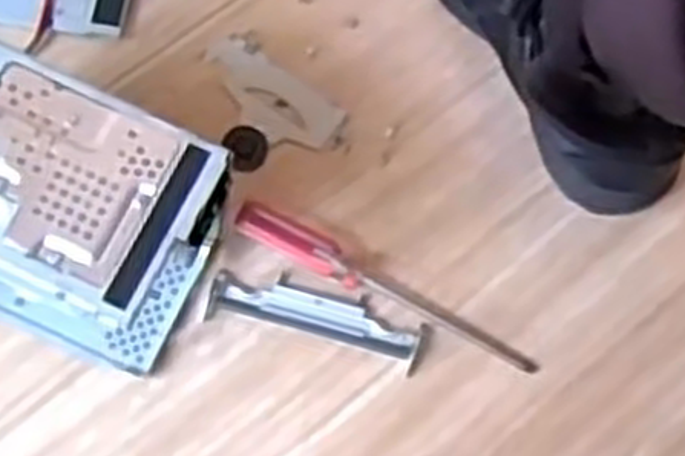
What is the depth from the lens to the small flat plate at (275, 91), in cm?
76.2
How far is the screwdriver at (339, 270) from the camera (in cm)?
71.6
